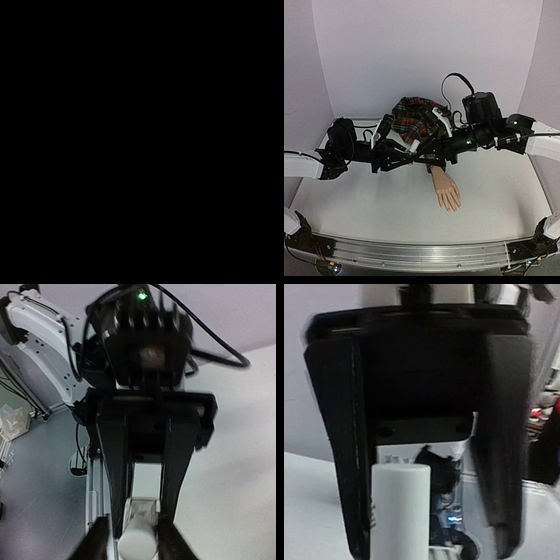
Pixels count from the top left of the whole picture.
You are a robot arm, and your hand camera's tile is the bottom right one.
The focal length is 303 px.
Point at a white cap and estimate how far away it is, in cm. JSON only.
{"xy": [399, 521], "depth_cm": 7.6}
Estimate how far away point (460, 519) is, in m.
0.620
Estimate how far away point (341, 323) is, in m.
0.114
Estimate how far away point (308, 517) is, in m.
0.514
